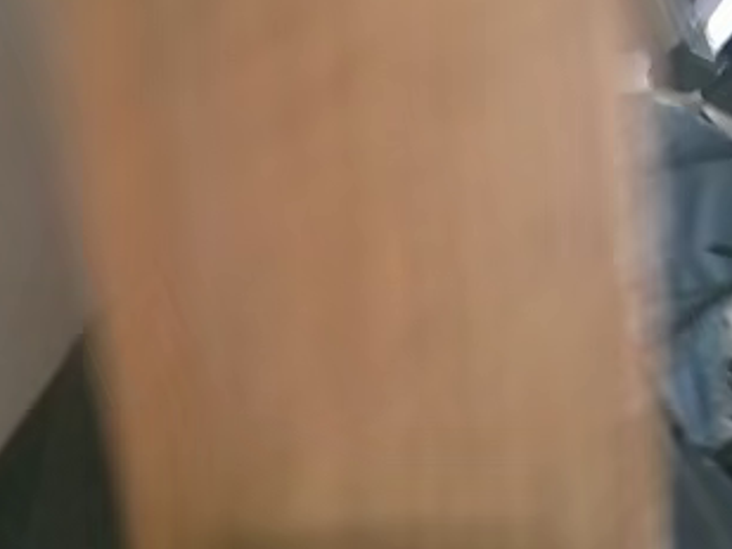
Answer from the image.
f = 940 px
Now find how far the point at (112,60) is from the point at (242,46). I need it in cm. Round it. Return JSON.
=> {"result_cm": 1}
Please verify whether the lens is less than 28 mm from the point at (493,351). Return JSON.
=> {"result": false}
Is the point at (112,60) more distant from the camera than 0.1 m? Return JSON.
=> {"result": false}
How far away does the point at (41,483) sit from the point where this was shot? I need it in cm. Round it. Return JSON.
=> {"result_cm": 7}
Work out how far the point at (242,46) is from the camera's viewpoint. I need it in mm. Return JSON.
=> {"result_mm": 62}
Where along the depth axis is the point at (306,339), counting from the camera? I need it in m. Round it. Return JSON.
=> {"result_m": 0.06}
